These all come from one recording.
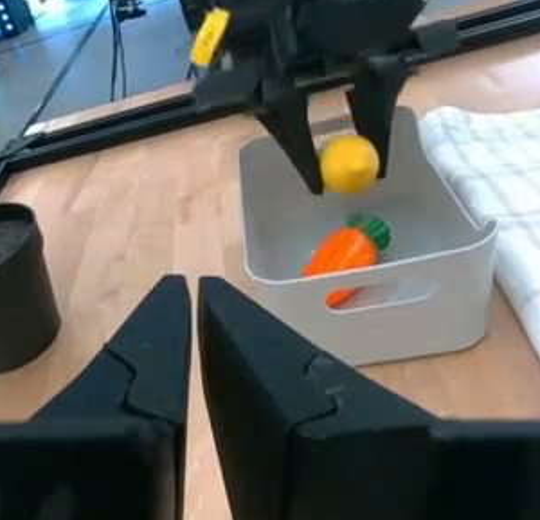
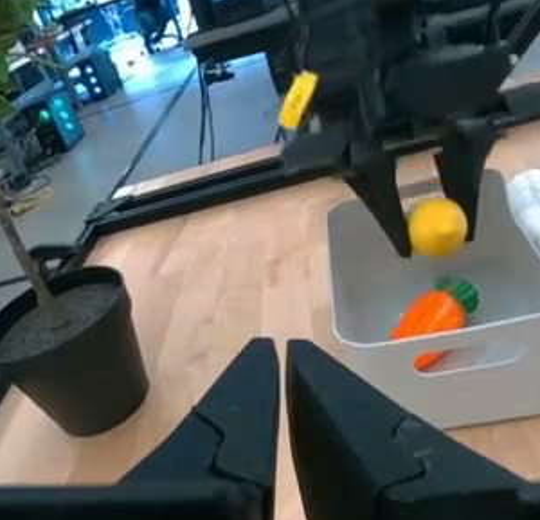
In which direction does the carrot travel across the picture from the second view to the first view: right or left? left
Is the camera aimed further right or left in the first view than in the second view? right
